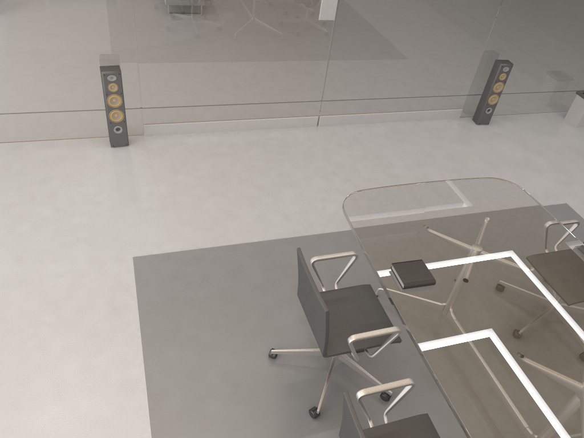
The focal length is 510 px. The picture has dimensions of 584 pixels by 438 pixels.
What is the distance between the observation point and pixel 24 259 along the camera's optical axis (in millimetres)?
3359

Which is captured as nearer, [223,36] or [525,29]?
[223,36]

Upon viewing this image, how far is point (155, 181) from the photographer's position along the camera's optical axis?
4167 millimetres

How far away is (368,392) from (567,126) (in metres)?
4.98

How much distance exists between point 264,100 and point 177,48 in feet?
3.13

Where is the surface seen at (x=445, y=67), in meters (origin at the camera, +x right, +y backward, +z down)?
(1.57, -5.17, -1.55)

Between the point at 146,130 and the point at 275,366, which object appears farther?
the point at 146,130

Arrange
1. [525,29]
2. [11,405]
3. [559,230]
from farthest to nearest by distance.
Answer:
1. [525,29]
2. [559,230]
3. [11,405]

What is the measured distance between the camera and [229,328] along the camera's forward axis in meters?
3.12

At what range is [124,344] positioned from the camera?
295 centimetres

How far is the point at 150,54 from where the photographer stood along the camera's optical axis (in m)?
4.20

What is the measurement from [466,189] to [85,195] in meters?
2.81

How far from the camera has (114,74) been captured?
13.3ft

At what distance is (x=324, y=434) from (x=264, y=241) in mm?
1506

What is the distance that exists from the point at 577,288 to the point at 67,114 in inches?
158

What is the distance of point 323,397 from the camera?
2.74 meters

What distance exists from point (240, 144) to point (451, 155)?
2.10 metres

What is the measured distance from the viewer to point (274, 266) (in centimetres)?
358

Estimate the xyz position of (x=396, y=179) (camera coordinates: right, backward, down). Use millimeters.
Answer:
(950, -4592, -355)

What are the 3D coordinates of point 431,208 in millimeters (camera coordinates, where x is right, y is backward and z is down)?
(855, -3103, -65)

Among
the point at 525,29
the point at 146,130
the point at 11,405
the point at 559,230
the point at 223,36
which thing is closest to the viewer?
the point at 11,405

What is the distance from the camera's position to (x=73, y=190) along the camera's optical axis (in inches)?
156

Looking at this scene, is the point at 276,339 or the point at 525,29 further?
the point at 525,29
